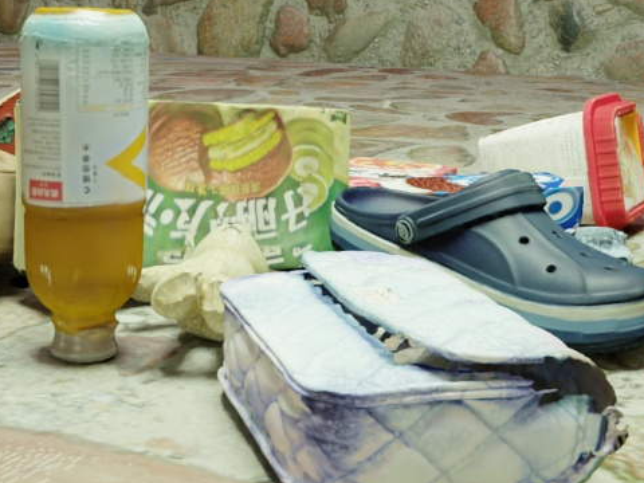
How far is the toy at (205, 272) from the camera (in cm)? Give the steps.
Endpoints: (240, 223), (173, 322)
True size ~ 6.9 cm
Size in the image = sqrt((240 - 173)**2 + (322 - 223)**2) = 120 px
Focal length ~ 1230 px
Depth = focal length * true size / size in the image = 1230 * 6.9 / 120 = 70.7 cm
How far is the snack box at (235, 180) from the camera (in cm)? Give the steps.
Endpoints: (147, 184), (347, 184)
True size ~ 13.5 cm
Size in the image = 347 - 147 = 200 px
Depth = focal length * true size / size in the image = 1230 * 13.5 / 200 = 83.0 cm
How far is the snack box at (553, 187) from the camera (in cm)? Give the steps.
Endpoints: (355, 169), (583, 216)
True size ~ 18.2 cm
Size in the image = sqrt((583 - 355)**2 + (216 - 169)**2) = 233 px
Depth = focal length * true size / size in the image = 1230 * 18.2 / 233 = 96.1 cm
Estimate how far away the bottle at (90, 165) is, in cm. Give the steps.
Endpoints: (81, 8), (81, 363)
True size ~ 19.2 cm
Size in the image = 363 - 8 = 355 px
Depth = focal length * true size / size in the image = 1230 * 19.2 / 355 = 66.5 cm
